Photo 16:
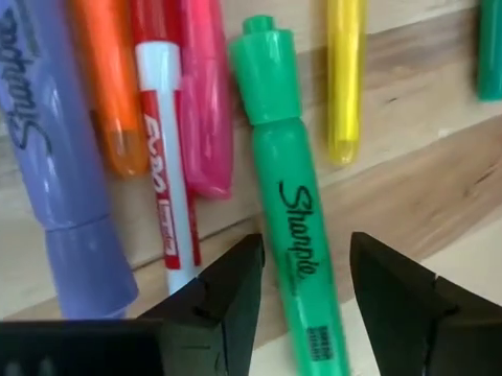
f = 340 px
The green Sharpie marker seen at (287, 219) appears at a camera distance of 9.5 cm.
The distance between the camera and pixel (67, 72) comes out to 8.1 cm.
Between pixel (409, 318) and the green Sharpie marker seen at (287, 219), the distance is 4.1 cm.
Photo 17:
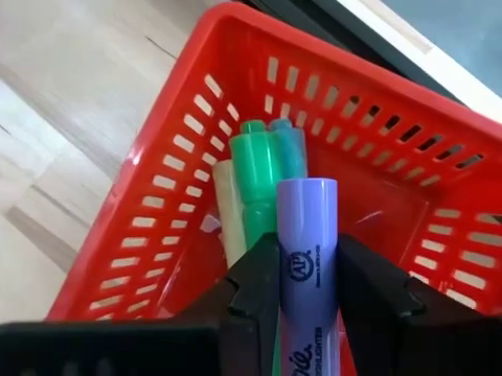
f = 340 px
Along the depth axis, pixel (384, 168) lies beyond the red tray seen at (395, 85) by 4.5 cm.
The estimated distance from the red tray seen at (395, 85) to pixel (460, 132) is 2.3 cm.
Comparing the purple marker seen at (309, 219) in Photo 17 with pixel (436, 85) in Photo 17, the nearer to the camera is the purple marker seen at (309, 219) in Photo 17.
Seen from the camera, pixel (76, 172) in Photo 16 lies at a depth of 8.3 cm.
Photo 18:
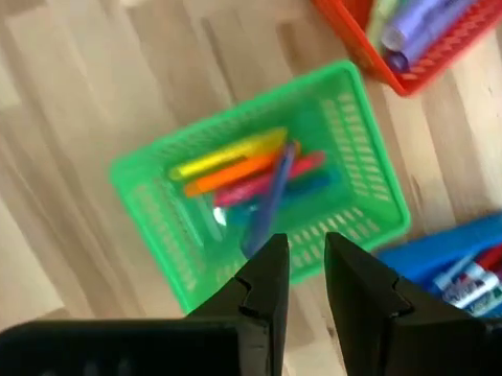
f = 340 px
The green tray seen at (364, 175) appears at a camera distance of 23.0 cm.
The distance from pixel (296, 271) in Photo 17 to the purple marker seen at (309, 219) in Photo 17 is 1.5 cm.
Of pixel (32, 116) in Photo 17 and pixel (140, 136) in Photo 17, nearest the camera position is pixel (140, 136) in Photo 17.
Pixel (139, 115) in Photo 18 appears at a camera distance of 24.4 cm.
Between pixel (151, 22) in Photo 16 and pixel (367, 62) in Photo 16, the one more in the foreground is pixel (151, 22) in Photo 16.
